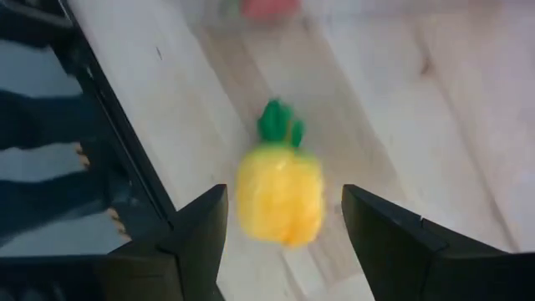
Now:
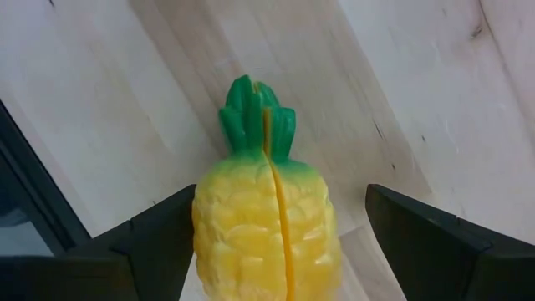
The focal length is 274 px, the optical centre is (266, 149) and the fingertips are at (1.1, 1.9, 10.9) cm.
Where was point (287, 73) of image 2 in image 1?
[301, 96]
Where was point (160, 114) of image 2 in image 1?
[219, 120]
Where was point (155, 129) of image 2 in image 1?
[216, 129]
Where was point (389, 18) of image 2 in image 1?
[367, 61]
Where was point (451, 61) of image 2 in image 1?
[410, 89]
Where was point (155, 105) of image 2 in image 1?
[216, 114]
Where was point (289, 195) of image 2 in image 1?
[300, 173]
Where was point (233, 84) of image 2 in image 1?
[268, 105]
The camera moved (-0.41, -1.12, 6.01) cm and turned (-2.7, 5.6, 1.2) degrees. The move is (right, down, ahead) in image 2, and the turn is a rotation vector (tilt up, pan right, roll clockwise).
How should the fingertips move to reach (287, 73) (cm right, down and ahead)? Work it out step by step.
Match in image 1: (301, 96)
Lens distortion: small
Corrected for the turn = (301, 96) rotated by (2.7, -5.6, -1.2) degrees = (273, 82)
Parallax in x = 273 - 287 = -14 px
Pixels from centre = 273 - 266 = 7 px
Depth = (focal length * move right - pixels from centre * move ahead) / parallax = (274 * (-0.41) - 7 * 6.01) / (-14) = (-112.34 - 42.07) / (-14) = -154.41 / (-14) = 11.0 cm
Right of the camera = (x - centre x) * depth / focal length = (287 - 266) * 11.0 / 274 = 0.8 cm
Down from the camera = (y - centre y) * depth / focal length = (73 - 149) * 11.0 / 274 = -3.1 cm
From the fingertips = (right, down, depth) - fingertips = (0.8, -3.1, 11.0) - (1.1, 1.9, 10.9) = (-0.3, -5.0, 0.1) cm
Between the fingers? no
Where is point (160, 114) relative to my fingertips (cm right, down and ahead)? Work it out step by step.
Match in image 1: (219, 120)
Lens distortion: small
Corrected for the turn = (219, 120) rotated by (2.7, -5.6, -1.2) degrees = (190, 107)
Parallax in x = 190 - 160 = 30 px
Pixels from centre = 190 - 266 = -76 px
Depth = (focal length * move right - pixels from centre * move ahead) / parallax = (274 * (-0.41) - (-76) * 6.01) / 30 = (-112.34 - (-456.76)) / 30 = 344.42 / 30 = 11.5 cm
Right of the camera = (x - centre x) * depth / focal length = (160 - 266) * 11.5 / 274 = -4.4 cm
Down from the camera = (y - centre y) * depth / focal length = (114 - 149) * 11.5 / 274 = -1.5 cm
From the fingertips = (right, down, depth) - fingertips = (-4.4, -1.5, 11.5) - (1.1, 1.9, 10.9) = (-5.5, -3.4, 0.6) cm
Between the fingers? no
